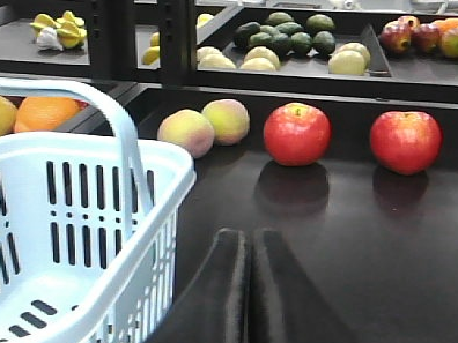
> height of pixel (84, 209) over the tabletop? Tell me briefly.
Pixel (84, 209) is 3.2 inches above the tabletop.
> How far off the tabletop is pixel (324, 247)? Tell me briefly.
Pixel (324, 247) is 0.0 inches above the tabletop.
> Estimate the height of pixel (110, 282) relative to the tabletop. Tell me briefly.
Measured up from the tabletop, pixel (110, 282) is at 6.0 inches.
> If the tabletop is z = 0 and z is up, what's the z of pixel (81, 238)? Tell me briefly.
Pixel (81, 238) is 2.0 inches above the tabletop.
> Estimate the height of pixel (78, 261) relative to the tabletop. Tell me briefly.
Relative to the tabletop, the height of pixel (78, 261) is 1.0 inches.
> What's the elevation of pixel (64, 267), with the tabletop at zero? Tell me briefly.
Relative to the tabletop, the height of pixel (64, 267) is 0.7 inches.
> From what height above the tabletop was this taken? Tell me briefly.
The camera is 14.0 inches above the tabletop.
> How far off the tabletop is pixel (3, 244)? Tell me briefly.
Measured up from the tabletop, pixel (3, 244) is at 2.4 inches.
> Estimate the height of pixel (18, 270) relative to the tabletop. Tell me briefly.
Relative to the tabletop, the height of pixel (18, 270) is 0.8 inches.
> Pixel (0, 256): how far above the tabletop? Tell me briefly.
Relative to the tabletop, the height of pixel (0, 256) is 1.6 inches.
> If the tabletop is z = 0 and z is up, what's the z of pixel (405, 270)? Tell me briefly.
Measured up from the tabletop, pixel (405, 270) is at 0.0 inches.
